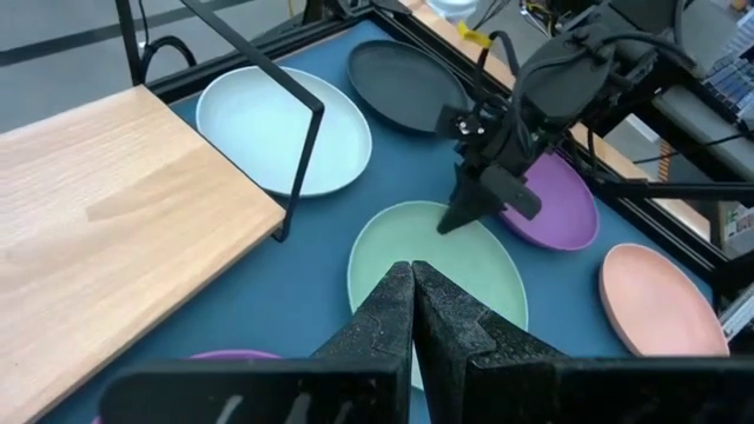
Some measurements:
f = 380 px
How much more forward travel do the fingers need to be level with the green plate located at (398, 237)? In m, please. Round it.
0.29 m
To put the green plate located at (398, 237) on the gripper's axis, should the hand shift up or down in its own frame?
down
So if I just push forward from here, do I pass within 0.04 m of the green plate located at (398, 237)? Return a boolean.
false
